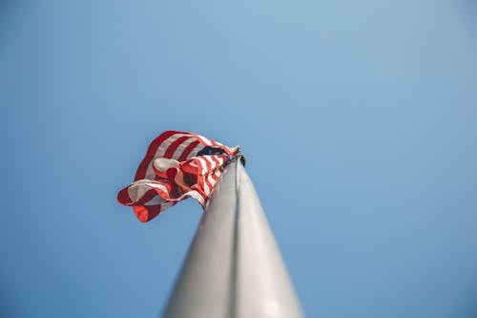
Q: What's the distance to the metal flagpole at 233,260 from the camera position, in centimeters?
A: About 170 cm.
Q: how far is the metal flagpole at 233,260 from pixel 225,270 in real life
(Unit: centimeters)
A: About 5 cm.
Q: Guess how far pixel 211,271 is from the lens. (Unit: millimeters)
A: About 1665 mm.
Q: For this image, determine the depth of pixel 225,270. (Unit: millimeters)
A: About 1674 mm.
